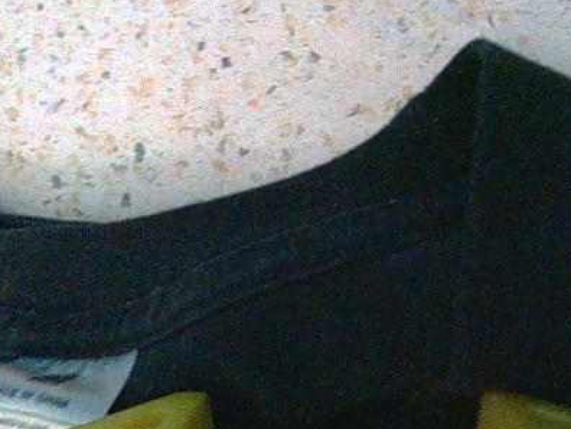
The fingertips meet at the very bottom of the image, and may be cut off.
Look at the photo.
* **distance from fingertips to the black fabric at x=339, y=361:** 0.010 metres
